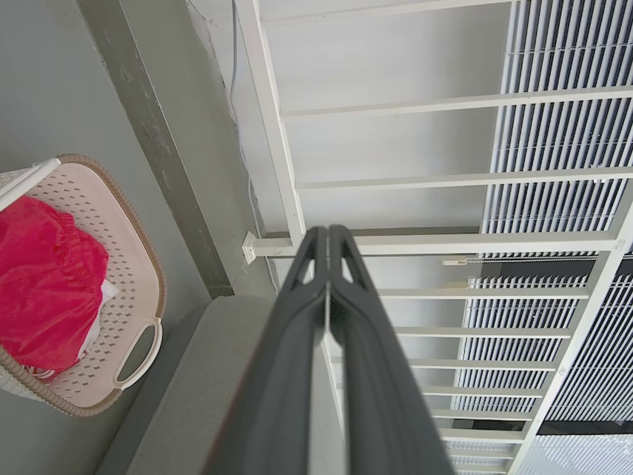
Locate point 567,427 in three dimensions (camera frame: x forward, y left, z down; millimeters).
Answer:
(1519, -1051, 799)

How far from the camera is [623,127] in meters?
0.73

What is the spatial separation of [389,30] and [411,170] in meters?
0.38

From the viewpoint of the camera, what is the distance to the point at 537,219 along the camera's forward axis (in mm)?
911

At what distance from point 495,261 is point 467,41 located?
0.60 metres

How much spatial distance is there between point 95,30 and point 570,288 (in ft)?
4.25

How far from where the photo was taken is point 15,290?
1.311 ft

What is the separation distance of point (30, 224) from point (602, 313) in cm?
142.7

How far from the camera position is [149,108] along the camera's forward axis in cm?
66.2

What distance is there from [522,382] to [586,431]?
20.48 inches

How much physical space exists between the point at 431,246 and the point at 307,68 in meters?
0.58

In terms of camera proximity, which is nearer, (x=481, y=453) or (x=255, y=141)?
(x=255, y=141)

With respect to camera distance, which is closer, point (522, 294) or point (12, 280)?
point (12, 280)

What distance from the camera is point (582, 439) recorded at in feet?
4.92

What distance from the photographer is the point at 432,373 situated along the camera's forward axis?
1386 mm

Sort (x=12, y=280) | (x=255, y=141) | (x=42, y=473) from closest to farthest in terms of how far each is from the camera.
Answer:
(x=12, y=280) < (x=42, y=473) < (x=255, y=141)

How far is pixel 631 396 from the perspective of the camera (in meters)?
1.34

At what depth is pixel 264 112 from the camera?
77.6 centimetres

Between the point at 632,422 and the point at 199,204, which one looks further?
the point at 632,422

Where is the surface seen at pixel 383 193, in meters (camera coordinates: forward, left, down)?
(1.111, -0.204, -0.139)

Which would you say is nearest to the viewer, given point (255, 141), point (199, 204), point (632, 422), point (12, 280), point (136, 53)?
point (12, 280)

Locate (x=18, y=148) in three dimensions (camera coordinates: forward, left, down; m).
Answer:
(0.469, 0.406, -0.121)

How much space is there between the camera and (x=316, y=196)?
1.14 meters
